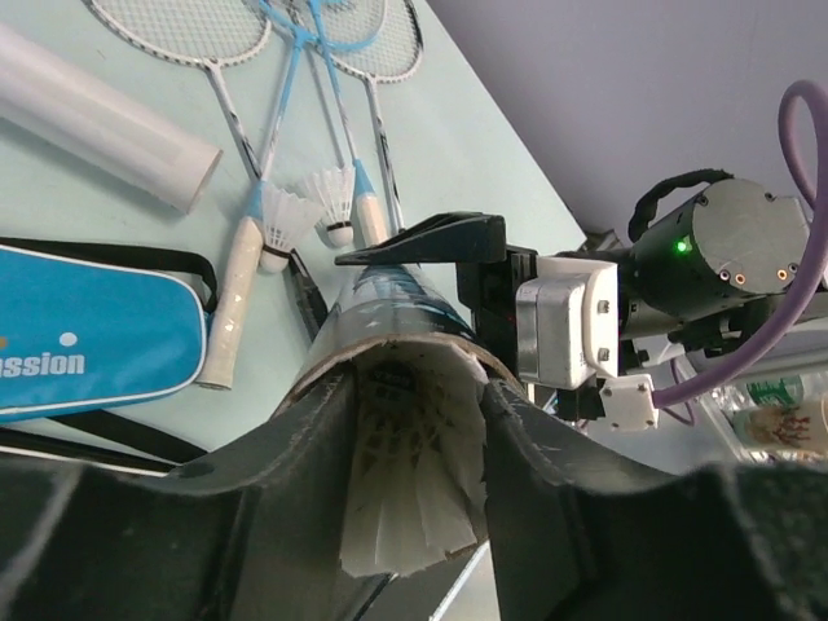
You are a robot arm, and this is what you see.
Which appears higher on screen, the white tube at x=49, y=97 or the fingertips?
The white tube at x=49, y=97

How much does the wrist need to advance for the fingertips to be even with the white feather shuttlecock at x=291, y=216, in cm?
29.6 centimetres

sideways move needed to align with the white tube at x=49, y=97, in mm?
276 millimetres left

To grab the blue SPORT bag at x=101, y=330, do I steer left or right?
Left

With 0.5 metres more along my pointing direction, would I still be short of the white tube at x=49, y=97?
No

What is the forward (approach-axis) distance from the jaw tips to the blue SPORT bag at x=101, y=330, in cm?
15.2 centimetres

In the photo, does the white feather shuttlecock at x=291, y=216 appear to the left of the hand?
Yes

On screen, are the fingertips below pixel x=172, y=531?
No

